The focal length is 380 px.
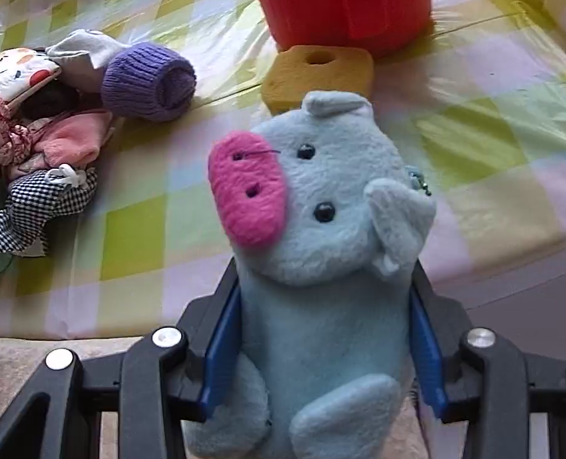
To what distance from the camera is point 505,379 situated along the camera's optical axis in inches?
2.55

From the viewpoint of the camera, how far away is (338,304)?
0.316 feet

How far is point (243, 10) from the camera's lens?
13.50 inches

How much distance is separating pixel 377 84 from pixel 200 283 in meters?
0.174

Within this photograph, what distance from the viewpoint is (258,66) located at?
28.9cm

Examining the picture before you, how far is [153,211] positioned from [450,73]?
0.227 m

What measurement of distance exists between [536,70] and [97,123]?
1.109 ft

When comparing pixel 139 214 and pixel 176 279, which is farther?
pixel 139 214

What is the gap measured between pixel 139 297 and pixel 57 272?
0.092m

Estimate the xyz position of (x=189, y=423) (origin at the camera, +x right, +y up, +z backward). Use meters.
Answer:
(-0.028, -0.057, -0.098)

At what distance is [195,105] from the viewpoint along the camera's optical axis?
0.958 ft

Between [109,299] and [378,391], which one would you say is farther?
[109,299]

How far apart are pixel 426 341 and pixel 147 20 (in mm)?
487

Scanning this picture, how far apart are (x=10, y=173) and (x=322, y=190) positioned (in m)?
0.294

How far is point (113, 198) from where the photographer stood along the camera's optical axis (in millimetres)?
275

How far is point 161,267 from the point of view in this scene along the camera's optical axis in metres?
0.232

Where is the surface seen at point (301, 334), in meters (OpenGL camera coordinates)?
(0.004, -0.028, -0.097)

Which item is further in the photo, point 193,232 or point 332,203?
point 193,232

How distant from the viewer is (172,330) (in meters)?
0.088

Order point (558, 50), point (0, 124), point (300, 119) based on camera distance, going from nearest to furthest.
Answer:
point (300, 119)
point (558, 50)
point (0, 124)

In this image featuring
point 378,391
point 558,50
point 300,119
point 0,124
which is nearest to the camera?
point 378,391

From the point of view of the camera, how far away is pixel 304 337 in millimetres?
96

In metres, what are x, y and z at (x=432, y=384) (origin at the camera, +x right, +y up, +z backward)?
(0.033, -0.037, -0.077)
